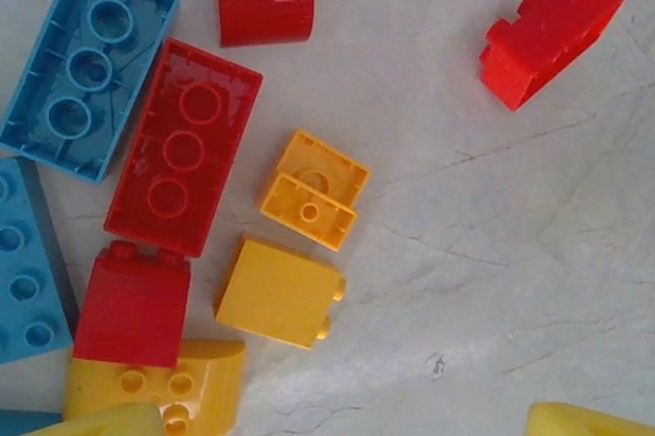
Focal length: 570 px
Relative to the gripper, the red lego near (202,94) is on the left.
Sliding the blue lego near (110,16) over to the red lego near (202,94) would move it in the image in this vertical direction: down.
To avoid the blue lego near (110,16), the gripper should sidestep right.
